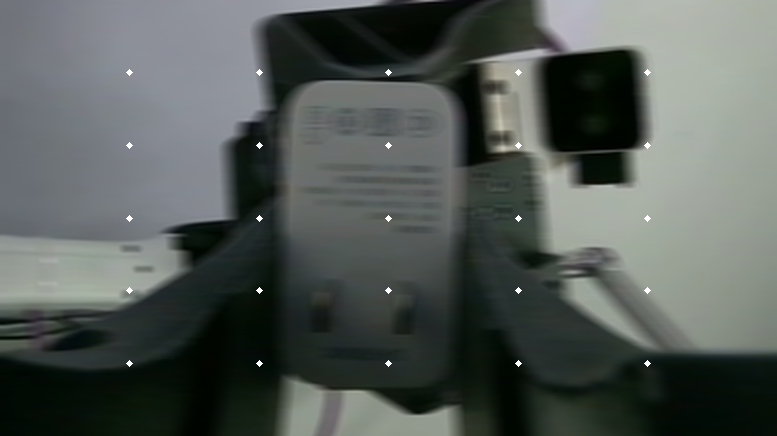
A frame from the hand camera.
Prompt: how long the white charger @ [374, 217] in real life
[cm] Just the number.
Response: 5.4

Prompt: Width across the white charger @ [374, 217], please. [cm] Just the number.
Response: 3.1

